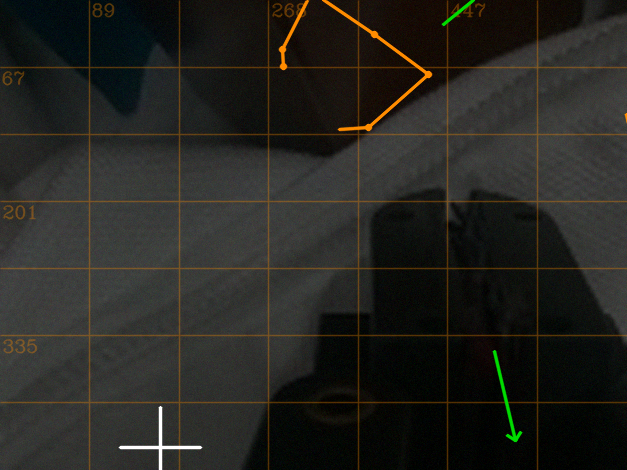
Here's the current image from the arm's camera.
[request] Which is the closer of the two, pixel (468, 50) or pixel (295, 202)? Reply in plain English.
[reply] That's pixel (295, 202).
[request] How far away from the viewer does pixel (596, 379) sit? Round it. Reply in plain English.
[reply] Close to 7 cm.
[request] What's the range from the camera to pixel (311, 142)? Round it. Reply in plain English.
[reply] Roughly 10 cm.
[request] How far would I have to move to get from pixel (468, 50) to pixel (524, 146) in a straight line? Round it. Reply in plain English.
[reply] Close to 3 cm.
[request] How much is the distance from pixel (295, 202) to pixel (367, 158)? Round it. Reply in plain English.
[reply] 1 cm or so.
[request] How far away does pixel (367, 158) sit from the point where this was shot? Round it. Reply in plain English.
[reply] Depth: 9 cm.
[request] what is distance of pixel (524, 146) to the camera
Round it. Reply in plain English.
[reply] 9 cm from the camera.
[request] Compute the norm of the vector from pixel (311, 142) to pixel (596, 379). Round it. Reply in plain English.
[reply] It comes to 4 cm.
